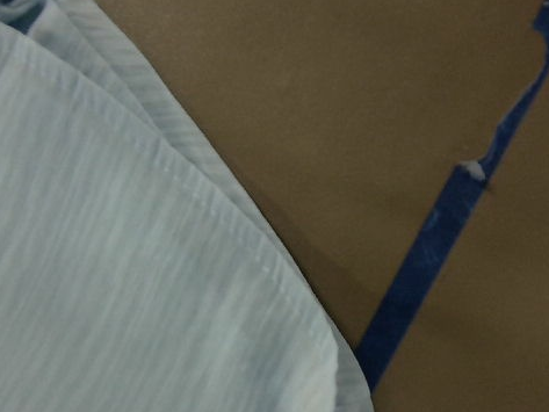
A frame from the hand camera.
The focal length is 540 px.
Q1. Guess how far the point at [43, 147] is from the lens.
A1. roughly 16.5 cm

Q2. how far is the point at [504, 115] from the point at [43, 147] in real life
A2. roughly 13.6 cm

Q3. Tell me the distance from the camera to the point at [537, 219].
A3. roughly 15.0 cm

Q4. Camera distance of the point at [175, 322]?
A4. roughly 16.1 cm

